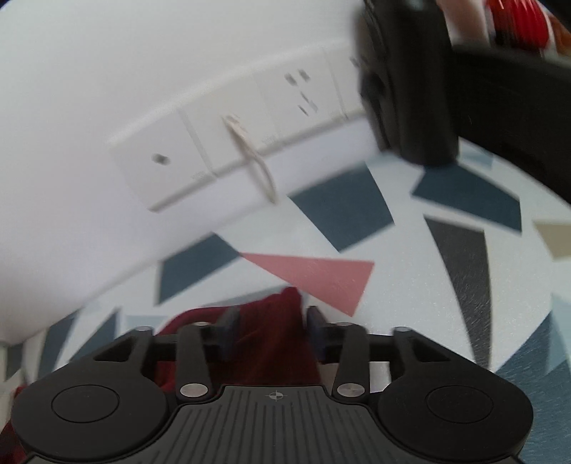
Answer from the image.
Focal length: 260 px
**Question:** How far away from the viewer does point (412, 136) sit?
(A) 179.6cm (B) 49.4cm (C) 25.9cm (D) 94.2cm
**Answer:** C

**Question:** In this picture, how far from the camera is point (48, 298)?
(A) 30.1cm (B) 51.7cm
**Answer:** A

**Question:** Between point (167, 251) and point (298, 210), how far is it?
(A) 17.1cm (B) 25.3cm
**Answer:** A

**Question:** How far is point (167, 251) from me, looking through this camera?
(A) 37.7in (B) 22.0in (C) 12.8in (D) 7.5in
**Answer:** C

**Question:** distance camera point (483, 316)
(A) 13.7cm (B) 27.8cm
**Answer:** A

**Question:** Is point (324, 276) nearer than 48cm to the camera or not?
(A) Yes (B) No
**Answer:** A

